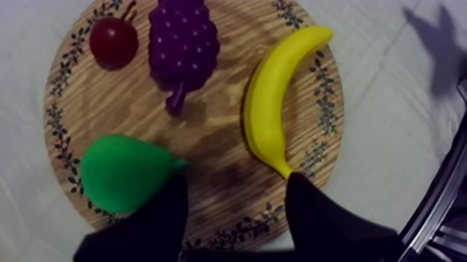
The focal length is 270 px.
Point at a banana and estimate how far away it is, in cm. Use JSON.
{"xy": [267, 111], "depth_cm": 24.0}
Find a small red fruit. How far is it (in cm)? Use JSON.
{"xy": [113, 42], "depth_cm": 23.2}
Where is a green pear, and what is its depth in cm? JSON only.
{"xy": [125, 170], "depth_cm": 21.1}
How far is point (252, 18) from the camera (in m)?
0.274
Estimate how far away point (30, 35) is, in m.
0.264
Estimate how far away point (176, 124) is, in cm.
27.1
